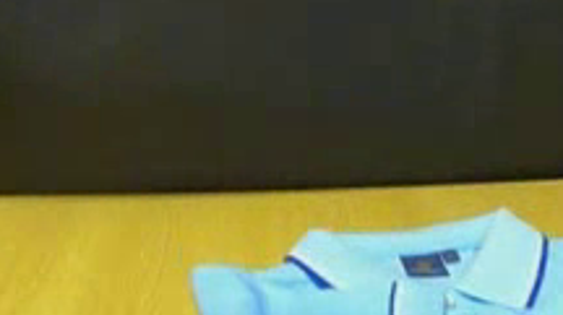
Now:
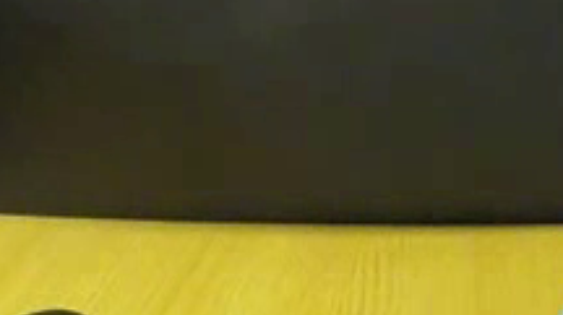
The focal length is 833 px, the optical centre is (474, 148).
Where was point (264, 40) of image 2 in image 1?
[96, 57]
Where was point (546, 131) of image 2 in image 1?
[292, 120]
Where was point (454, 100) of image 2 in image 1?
[228, 98]
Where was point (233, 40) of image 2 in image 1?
[74, 57]
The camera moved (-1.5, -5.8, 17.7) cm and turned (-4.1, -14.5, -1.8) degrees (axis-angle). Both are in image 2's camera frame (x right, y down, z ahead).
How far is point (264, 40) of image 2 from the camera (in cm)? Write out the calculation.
Same point in image 1: (96, 57)
Lens distortion: too large to triangulate
Depth by eye ≈ 39.9 cm
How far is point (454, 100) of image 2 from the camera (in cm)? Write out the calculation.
Same point in image 1: (228, 98)
Lens distortion: too large to triangulate
Depth by eye ≈ 41.5 cm
